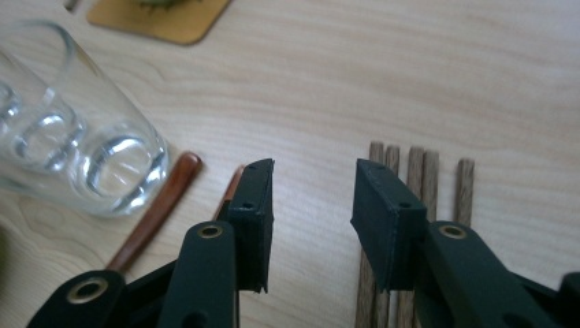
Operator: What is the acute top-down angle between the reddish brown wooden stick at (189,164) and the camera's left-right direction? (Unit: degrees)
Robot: 61
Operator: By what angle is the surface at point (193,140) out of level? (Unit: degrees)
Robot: 0
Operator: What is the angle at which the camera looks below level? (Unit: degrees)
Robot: 62
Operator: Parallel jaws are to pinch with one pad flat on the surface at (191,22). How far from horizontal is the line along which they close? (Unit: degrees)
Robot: 89
